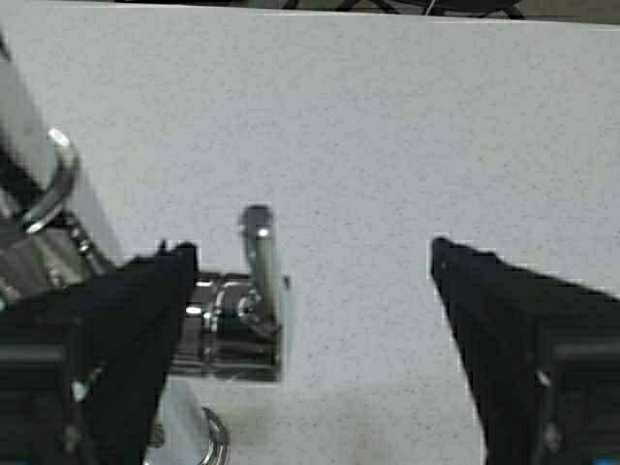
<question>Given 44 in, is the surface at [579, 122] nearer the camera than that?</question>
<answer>yes</answer>
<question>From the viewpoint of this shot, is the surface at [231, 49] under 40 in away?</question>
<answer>yes</answer>
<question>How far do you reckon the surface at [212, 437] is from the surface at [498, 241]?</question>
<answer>approx. 10 in</answer>
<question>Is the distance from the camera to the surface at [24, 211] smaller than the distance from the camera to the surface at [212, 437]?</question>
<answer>yes</answer>
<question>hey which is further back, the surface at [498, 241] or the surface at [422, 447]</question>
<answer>the surface at [498, 241]</answer>
